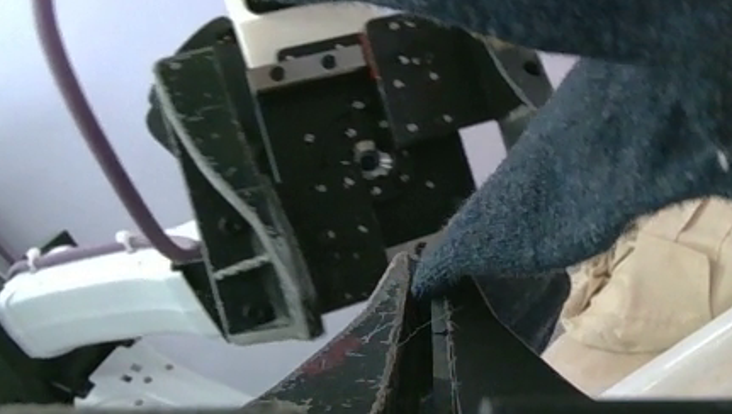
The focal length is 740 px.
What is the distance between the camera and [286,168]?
0.910 ft

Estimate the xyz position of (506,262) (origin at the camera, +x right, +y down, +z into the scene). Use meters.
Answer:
(0.024, 0.009, 0.123)

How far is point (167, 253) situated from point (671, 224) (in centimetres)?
36.6

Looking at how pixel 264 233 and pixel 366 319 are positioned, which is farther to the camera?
pixel 264 233

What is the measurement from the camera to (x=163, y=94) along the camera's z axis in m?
0.251

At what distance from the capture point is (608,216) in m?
0.120

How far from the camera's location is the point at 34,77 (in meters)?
0.822

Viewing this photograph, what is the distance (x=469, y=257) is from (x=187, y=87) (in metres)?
0.157

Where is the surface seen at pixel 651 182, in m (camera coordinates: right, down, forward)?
(0.048, -0.004, 0.118)

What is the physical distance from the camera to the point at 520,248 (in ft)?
0.403

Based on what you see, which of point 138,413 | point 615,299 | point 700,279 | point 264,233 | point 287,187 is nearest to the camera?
point 138,413

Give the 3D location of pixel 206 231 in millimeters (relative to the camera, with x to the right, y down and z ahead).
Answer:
(-52, 8, 254)

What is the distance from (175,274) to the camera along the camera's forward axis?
1.406ft

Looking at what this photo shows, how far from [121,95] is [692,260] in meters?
0.605

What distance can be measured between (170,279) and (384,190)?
0.646 ft

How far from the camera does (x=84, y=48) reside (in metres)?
0.810

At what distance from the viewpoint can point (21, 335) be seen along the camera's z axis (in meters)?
0.525

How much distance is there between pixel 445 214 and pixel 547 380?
0.673ft

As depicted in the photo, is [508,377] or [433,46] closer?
[508,377]

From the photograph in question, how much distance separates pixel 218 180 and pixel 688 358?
0.254 meters

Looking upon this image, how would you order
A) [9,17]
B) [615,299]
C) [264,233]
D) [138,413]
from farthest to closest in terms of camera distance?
[9,17], [615,299], [264,233], [138,413]

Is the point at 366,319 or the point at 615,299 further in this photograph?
the point at 615,299

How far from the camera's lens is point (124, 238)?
0.472 meters
